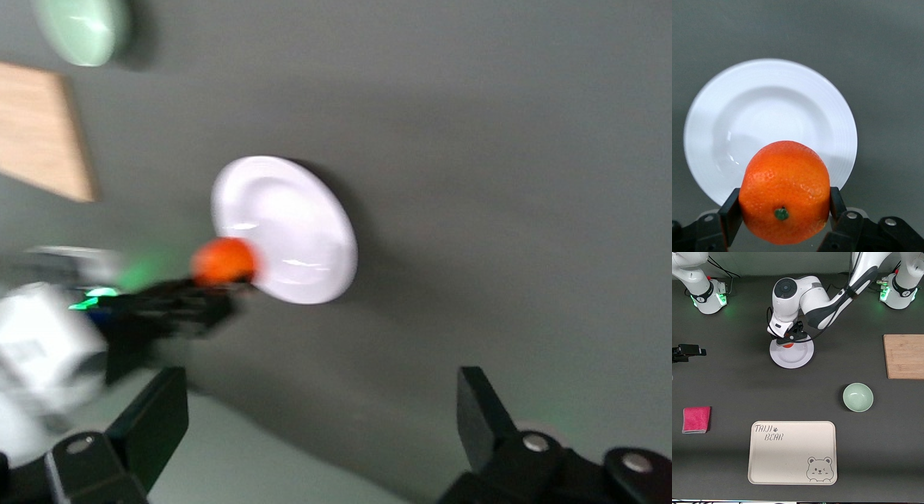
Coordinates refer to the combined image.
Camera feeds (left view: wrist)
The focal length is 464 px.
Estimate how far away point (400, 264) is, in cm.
58.2
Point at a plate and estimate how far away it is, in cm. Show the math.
Pixel: (298, 237)
Edge pixels: (235, 160), (337, 297)
Size in the image = √((337 - 235)² + (297 - 160)²) = 171 px
Physical size ≈ 22.7 cm
Depth = focal length · physical size / size in the image = 464 · 22.7 / 171 = 61.6 cm
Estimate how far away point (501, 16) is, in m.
0.409
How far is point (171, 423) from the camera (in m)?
0.137
